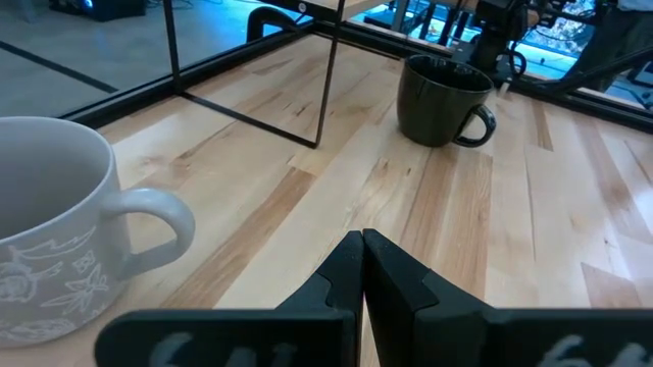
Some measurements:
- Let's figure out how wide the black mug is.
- Approximately 9.9 centimetres
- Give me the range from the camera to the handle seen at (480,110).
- Approximately 38.9 centimetres
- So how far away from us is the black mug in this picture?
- Approximately 36.2 centimetres
